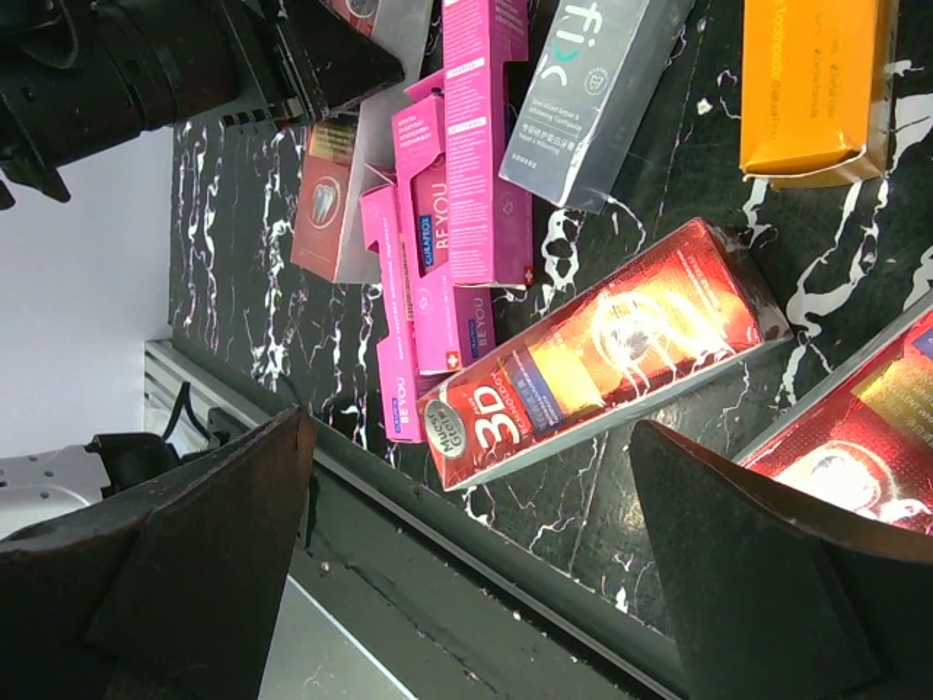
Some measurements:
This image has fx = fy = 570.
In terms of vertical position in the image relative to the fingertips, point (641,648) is further down.
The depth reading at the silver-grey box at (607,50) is 246 millimeters.
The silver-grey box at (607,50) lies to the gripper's right.
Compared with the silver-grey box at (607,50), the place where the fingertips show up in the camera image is lower.
